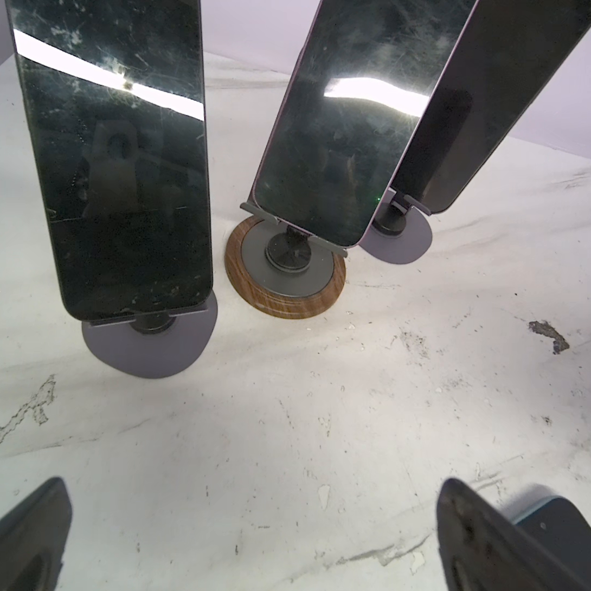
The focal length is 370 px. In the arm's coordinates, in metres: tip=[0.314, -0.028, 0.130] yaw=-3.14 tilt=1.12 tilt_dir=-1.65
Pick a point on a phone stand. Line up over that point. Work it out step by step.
Phone stand: pixel (152, 345)
Where the gripper would land: (216, 546)
Error right in the image ≈ -0.046 m
Error up in the image ≈ 0.099 m
Image right, in the arm's axes = (cos(yaw), sin(yaw)) = (cos(-3.14), sin(-3.14)) = (-1.000, -0.002)
Image up, in the arm's axes = (-sin(yaw), cos(yaw)) = (0.002, -1.000)
Move = error right · image right + error up · image up = -0.046 · (-1.000, -0.002) + 0.099 · (0.002, -1.000) = (0.046, -0.099) m
Target = tip + move = (0.314, -0.028) + (0.046, -0.099) = (0.360, -0.127) m
Length of the move = √(0.046² + (-0.099)²) = 0.109 m
Already lined up (within 0.02 m)? 0.109 ≥ 0.02, so no
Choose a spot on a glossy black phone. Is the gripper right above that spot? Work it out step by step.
Glossy black phone: pixel (391, 20)
Where the gripper would land: (216, 546)
Error right in the image ≈ 0.062 m
Error up in the image ≈ 0.194 m
Image right, in the arm's axes = (cos(yaw), sin(yaw)) = (cos(-3.14), sin(-3.14)) = (-1.000, -0.002)
Image up, in the arm's axes = (-sin(yaw), cos(yaw)) = (0.002, -1.000)
Move = error right · image right + error up · image up = 0.062 · (-1.000, -0.002) + 0.194 · (0.002, -1.000) = (-0.062, -0.194) m
Target = tip + move = (0.314, -0.028) + (-0.062, -0.194) = (0.252, -0.222) m
Length of the move = √((-0.062)² + (-0.194)²) = 0.204 m
Lined up (within 0.02 m)? 0.204 ≥ 0.02, so no
